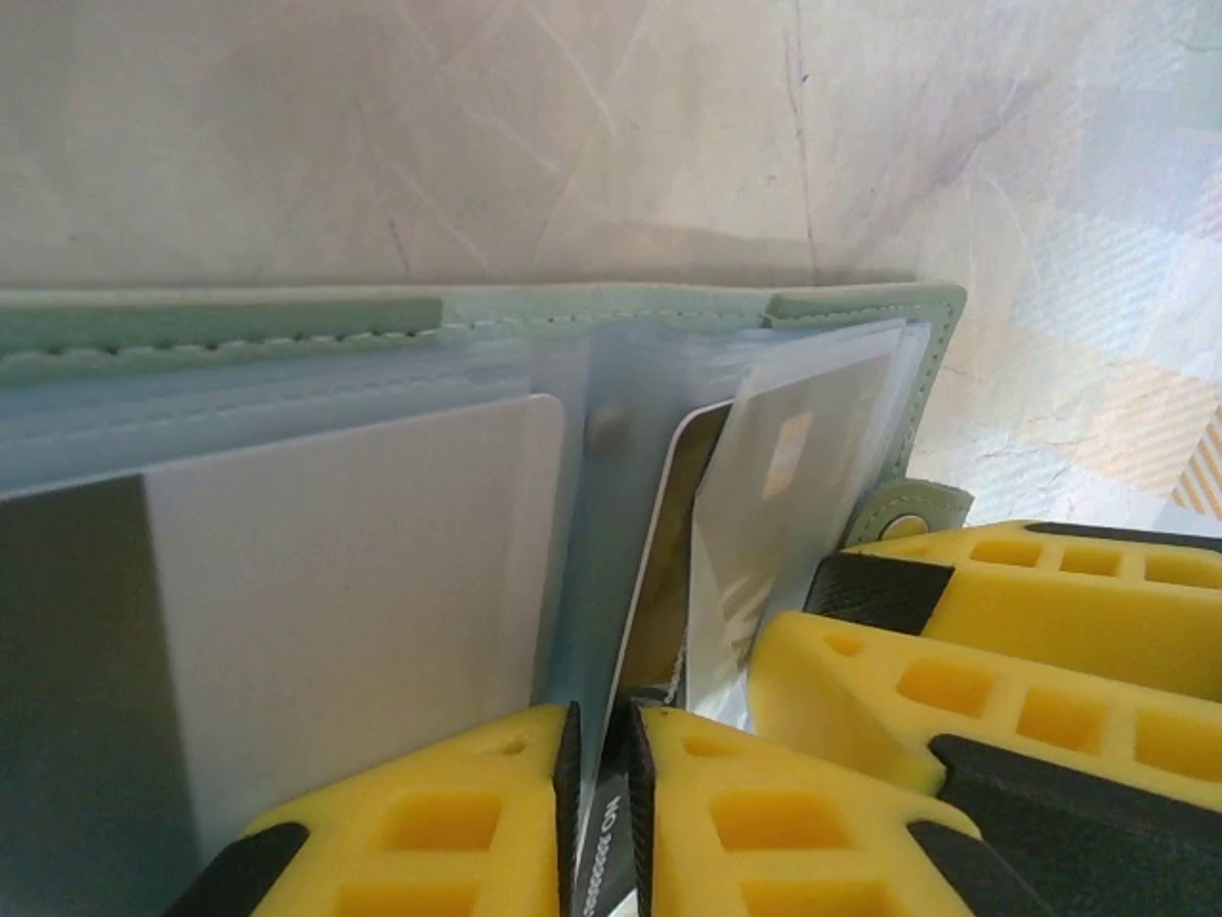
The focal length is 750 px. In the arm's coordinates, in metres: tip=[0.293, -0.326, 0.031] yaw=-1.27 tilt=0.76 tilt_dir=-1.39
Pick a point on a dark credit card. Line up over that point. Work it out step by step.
Dark credit card: at (665, 574)
Spot straight below the gripper: (602, 741)
Error right in the picture ~ 0.010 m
Error up in the picture ~ 0.020 m
Picture right, in the arm's axes = (cos(yaw), sin(yaw)) = (cos(-1.27), sin(-1.27)) = (0.296, -0.955)
Picture up, in the arm's axes = (-sin(yaw), cos(yaw)) = (0.955, 0.296)
Move = error right * picture right + error up * picture up = 0.010 * (0.296, -0.955) + 0.020 * (0.955, 0.296) = (0.022, -0.004) m
Goal = tip + move = (0.293, -0.326) + (0.022, -0.004) = (0.315, -0.330) m
Length of the move = sqrt(0.022**2 + (-0.004)**2) = 0.022 m
Lined up before the move (within 0.02 m)? 0.022 >= 0.02, so no
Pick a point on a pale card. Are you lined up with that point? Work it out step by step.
Pale card: at (346, 591)
Spot straight below the gripper: (602, 741)
Error right in the picture ~ -0.025 m
Error up in the picture ~ 0.035 m
Picture right, in the arm's axes = (cos(yaw), sin(yaw)) = (cos(-1.27), sin(-1.27)) = (0.296, -0.955)
Picture up, in the arm's axes = (-sin(yaw), cos(yaw)) = (0.955, 0.296)
Move = error right * picture right + error up * picture up = -0.025 * (0.296, -0.955) + 0.035 * (0.955, 0.296) = (0.026, 0.034) m
Goal = tip + move = (0.293, -0.326) + (0.026, 0.034) = (0.319, -0.292) m
Length of the move = sqrt(0.026**2 + 0.034**2) = 0.043 m
Lined up (within 0.02 m)? 0.043 >= 0.02, so no
